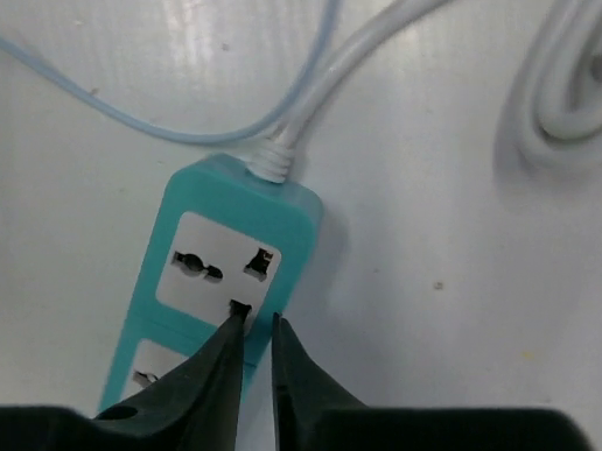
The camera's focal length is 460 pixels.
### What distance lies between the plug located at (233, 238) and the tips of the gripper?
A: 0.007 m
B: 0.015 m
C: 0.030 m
C: 0.030 m

